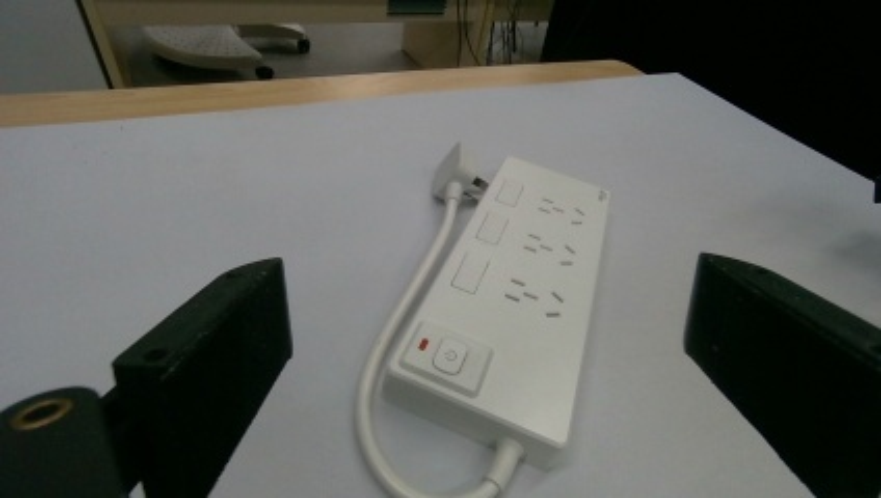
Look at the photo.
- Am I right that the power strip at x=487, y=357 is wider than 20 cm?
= no
